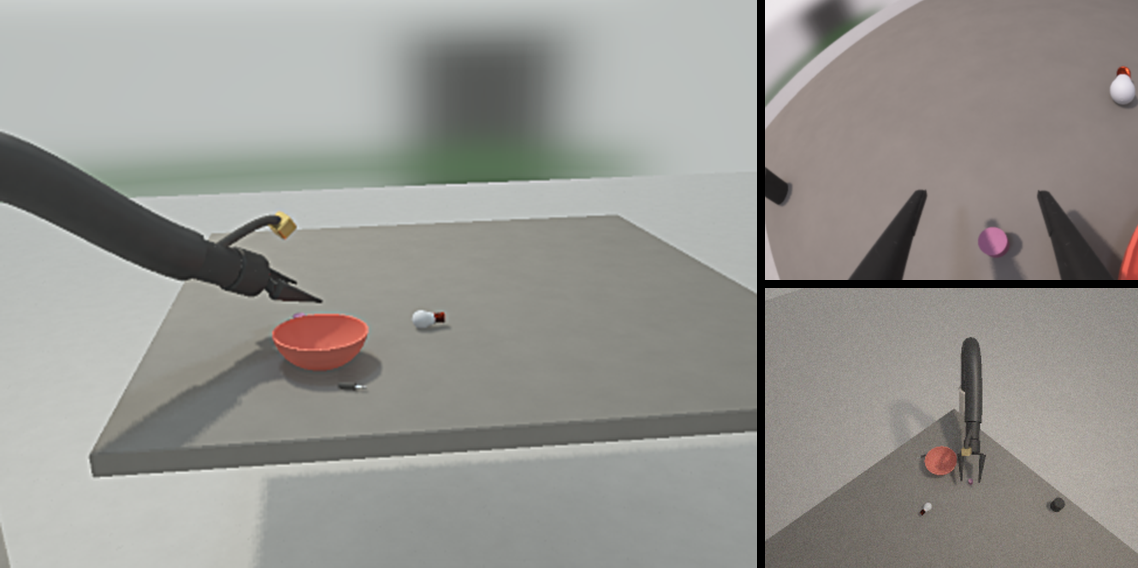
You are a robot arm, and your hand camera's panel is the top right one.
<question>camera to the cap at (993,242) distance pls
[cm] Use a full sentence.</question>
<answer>From where the picture was taken, the cap at (993,242) is about 12.4 centimeters away.</answer>
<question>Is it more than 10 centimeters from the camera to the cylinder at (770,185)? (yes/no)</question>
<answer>yes</answer>
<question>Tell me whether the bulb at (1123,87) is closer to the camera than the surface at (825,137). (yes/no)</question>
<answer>yes</answer>
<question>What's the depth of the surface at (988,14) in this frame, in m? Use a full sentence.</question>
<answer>The surface at (988,14) appears at a camera distance of 0.383 meters.</answer>
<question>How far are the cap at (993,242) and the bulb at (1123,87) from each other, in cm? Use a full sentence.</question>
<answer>distance from the cap at (993,242) to the bulb at (1123,87) is roughly 17.6 centimeters</answer>
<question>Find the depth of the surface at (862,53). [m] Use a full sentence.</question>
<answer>Along the camera's viewing axis, the surface at (862,53) is 0.457 meters out.</answer>
